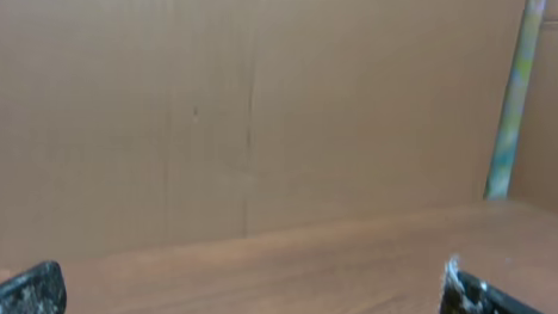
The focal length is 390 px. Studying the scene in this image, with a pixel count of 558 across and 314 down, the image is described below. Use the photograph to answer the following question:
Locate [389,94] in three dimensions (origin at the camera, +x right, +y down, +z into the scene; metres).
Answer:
(0.228, -0.130, 0.817)

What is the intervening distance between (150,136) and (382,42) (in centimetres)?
48.4

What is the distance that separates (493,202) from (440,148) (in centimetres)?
22.9

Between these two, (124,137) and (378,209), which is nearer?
(124,137)

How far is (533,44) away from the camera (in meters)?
0.973

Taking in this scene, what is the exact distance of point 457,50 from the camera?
2.888ft

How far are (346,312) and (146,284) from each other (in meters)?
0.276

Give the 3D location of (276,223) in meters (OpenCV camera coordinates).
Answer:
(-0.007, 0.129, 0.757)

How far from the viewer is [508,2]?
92.2 cm

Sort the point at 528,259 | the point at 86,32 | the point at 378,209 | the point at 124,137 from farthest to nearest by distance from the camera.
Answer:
the point at 378,209, the point at 528,259, the point at 124,137, the point at 86,32

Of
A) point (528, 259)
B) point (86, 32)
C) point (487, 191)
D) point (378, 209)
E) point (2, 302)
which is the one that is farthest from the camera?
point (487, 191)

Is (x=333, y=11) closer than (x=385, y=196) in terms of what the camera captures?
Yes

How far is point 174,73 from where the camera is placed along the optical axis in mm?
602

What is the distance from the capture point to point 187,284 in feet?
1.788

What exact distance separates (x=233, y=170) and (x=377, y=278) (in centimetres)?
29.6

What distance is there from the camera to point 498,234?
80.0 cm

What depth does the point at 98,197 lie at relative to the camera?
59.1 cm

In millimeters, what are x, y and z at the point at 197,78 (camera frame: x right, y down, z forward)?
(-133, -128, 621)

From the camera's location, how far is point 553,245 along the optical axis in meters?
0.766

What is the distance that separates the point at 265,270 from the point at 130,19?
428 mm

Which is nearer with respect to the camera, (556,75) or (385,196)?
(385,196)

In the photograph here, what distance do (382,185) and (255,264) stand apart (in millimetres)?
378

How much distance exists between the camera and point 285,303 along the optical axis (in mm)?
518
